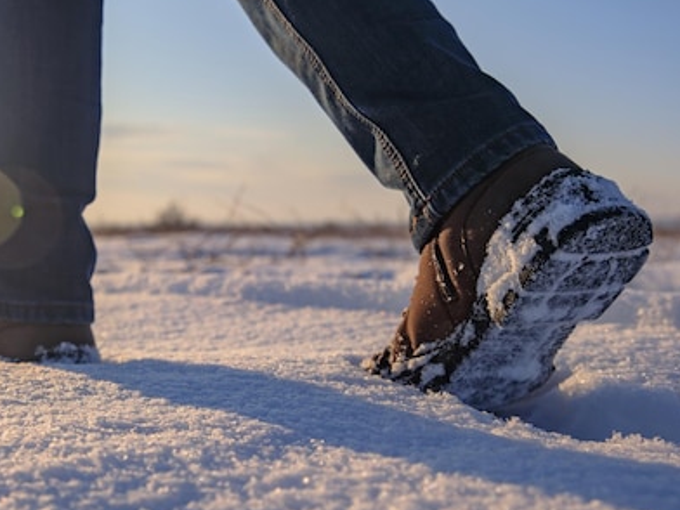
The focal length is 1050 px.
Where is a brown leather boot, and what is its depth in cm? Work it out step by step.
Pixel: (516, 280)
Opposite edges: (415, 384), (609, 183)
Span in the image = √((609 - 415)² + (384 - 183)²) = 279 px
Physical span ≈ 24.0 cm
Depth = focal length · physical span / span in the image = 1050 · 24.0 / 279 = 90.3 cm
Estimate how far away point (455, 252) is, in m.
0.933
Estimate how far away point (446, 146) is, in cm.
91.7
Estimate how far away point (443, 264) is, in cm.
95.3
